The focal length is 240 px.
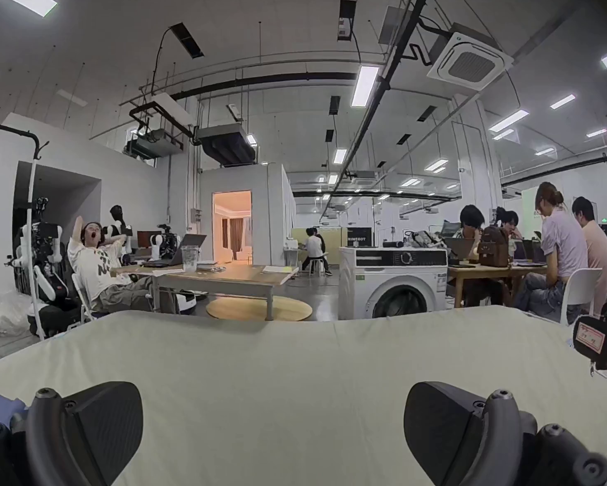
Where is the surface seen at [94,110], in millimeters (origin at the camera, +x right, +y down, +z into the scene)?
(-5436, -3888, 4025)

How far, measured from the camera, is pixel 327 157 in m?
8.231

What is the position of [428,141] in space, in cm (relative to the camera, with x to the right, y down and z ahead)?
(435.4, -352.6, 708.4)

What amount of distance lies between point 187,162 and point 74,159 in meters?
3.039

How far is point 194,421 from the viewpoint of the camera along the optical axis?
0.942 ft

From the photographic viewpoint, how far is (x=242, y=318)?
137.8 centimetres

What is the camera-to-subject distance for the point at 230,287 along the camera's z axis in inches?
40.12

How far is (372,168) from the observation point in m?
8.738

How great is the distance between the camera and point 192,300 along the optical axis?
265.1cm

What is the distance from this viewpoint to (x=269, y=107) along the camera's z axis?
6470 mm

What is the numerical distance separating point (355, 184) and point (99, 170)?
7740mm

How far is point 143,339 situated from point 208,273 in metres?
0.497

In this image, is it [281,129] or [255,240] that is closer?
[255,240]

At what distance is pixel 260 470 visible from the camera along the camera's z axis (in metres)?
0.208

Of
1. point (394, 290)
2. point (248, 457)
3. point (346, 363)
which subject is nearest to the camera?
point (248, 457)

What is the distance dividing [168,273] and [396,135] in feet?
29.983

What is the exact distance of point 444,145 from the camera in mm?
6632

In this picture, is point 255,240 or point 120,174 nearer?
point 120,174

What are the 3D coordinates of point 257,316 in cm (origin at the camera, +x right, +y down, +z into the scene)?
(-29.1, 47.0, 143.9)

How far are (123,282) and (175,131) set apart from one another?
535.8 centimetres

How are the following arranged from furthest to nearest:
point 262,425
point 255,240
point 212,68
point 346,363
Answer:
point 255,240
point 212,68
point 346,363
point 262,425

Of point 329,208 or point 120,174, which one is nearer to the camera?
point 120,174

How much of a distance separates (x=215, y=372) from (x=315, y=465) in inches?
13.09
